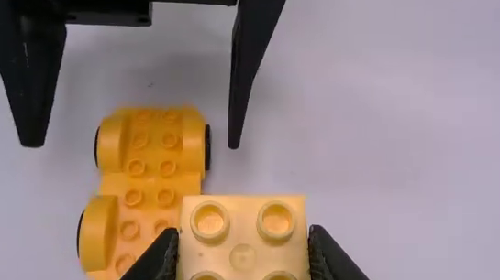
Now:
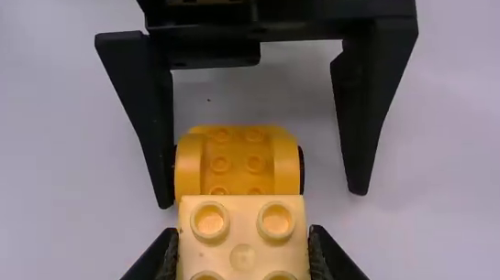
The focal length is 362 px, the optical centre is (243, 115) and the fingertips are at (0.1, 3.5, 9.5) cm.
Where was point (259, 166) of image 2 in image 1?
[171, 141]
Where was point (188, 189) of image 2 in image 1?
[109, 163]
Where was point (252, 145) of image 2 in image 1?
[167, 124]
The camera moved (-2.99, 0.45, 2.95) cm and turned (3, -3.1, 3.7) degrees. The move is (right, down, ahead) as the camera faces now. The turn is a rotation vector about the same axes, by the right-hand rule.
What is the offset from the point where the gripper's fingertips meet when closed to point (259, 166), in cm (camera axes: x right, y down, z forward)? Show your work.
Match in image 1: (171, 141)
Lens distortion: small
Without the rotation = (171, 141) rotated by (-3, 3.1, -3.7) degrees = (193, 164)
Shift in x = 193 - 259 = -66 px
Pixels from centre = 193 - 243 = -50 px
Depth = (focal length × move right - pixels from centre × move ahead) / shift = (362 × (-2.99) - (-50) × 2.95) / (-66) = (-1082.38 - (-147.5)) / (-66) = -934.88 / (-66) = 14.2 cm
Right of the camera = (x - centre x) × depth / focal length = (259 - 243) × 14.2 / 362 = 0.6 cm
Down from the camera = (y - centre y) × depth / focal length = (166 - 115) × 14.2 / 362 = 2.0 cm
Offset = (right, down, depth) - fingertips = (0.6, 2.0, 14.2) - (0.1, 3.5, 9.5) = (0.5, -1.5, 4.7) cm
Is that point where the fingertips would close? no
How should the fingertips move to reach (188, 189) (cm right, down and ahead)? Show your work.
Match in image 1: (109, 163)
Lens distortion: small
Without the rotation = (109, 163) rotated by (-3, 3.1, -3.7) degrees = (134, 189)
Shift in x = 134 - 188 = -54 px
Pixels from centre = 134 - 243 = -109 px
Depth = (focal length × move right - pixels from centre × move ahead) / shift = (362 × (-2.99) - (-109) × 2.95) / (-54) = (-1082.38 - (-321.55)) / (-54) = -760.83 / (-54) = 14.1 cm
Right of the camera = (x - centre x) × depth / focal length = (188 - 243) × 14.1 / 362 = -2.1 cm
Down from the camera = (y - centre y) × depth / focal length = (189 - 115) × 14.1 / 362 = 2.9 cm
Offset = (right, down, depth) - fingertips = (-2.1, 2.9, 14.1) - (0.1, 3.5, 9.5) = (-2.2, -0.6, 4.6) cm
Is that point where the fingertips would close? no
